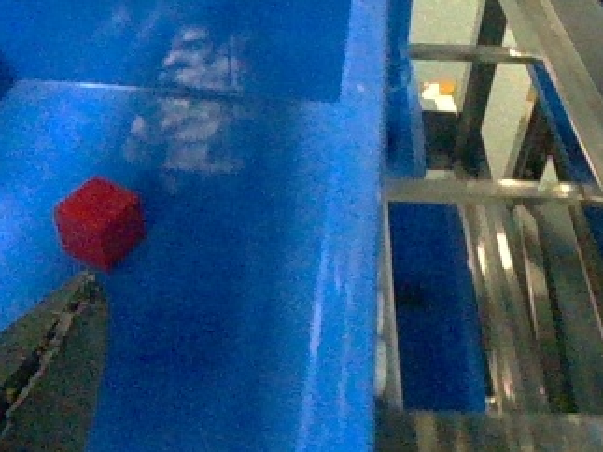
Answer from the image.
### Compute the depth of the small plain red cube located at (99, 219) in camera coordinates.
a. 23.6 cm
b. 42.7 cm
b

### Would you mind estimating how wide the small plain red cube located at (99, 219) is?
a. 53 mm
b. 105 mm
a

